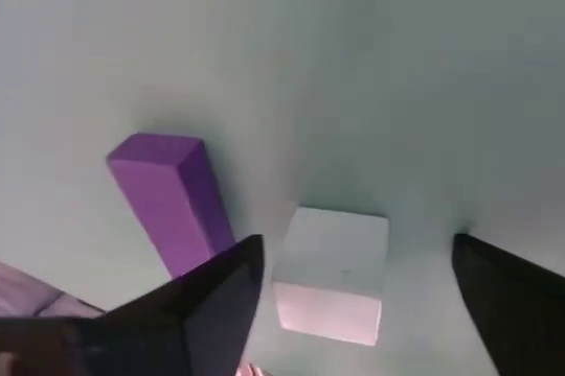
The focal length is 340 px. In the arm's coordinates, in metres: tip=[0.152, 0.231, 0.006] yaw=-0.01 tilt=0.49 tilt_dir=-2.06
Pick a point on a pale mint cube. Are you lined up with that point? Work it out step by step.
Pale mint cube: at (334, 274)
Where the gripper would land: (357, 247)
Gap right in the picture ≈ -0.004 m
Gap up in the picture ≈ 0.012 m, after correcting for the viewing angle (in raw pixels, the point is below the landing spot)
Picture right, in the arm's axes = (cos(yaw), sin(yaw)) = (cos(-0.01), sin(-0.01)) = (1.000, -0.010)
Picture up, in the arm's axes = (-sin(yaw), cos(yaw)) = (0.010, 1.000)
Move = gap right · picture right + gap up · picture up = -0.004 · (1.000, -0.010) + 0.012 · (0.010, 1.000) = (-0.004, 0.012) m
New position = tip + move = (0.152, 0.231) + (-0.004, 0.012) = (0.148, 0.243) m
Distance to move = √((-0.004)² + 0.012²) = 0.013 m
Lined up (within 0.02 m)? 0.013 < 0.02, so yes
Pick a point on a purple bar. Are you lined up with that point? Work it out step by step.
Purple bar: at (173, 204)
Where the gripper would land: (357, 247)
Gap right in the picture ≈ -0.056 m
Gap up in the picture ≈ 0.015 m
Picture right, in the arm's axes = (cos(yaw), sin(yaw)) = (cos(-0.01), sin(-0.01)) = (1.000, -0.010)
Picture up, in the arm's axes = (-sin(yaw), cos(yaw)) = (0.010, 1.000)
Move = gap right · picture right + gap up · picture up = -0.056 · (1.000, -0.010) + 0.015 · (0.010, 1.000) = (-0.056, 0.016) m
New position = tip + move = (0.152, 0.231) + (-0.056, 0.016) = (0.096, 0.247) m
Distance to move = √((-0.056)² + 0.016²) = 0.058 m
Lined up (within 0.02 m)? 0.058 ≥ 0.02, so no
